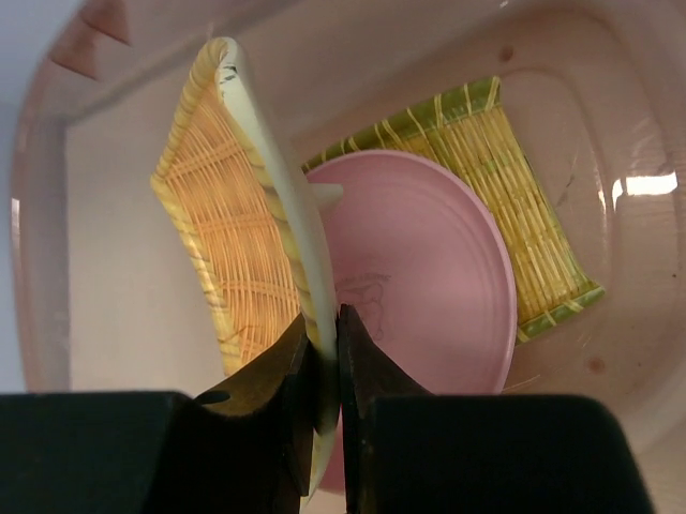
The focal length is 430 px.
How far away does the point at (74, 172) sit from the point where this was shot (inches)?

about 23.6 in

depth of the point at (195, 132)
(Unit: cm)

about 21.7 cm

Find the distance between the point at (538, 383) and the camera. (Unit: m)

about 0.236 m

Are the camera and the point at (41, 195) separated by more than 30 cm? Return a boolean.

true

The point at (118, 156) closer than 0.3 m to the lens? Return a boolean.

false

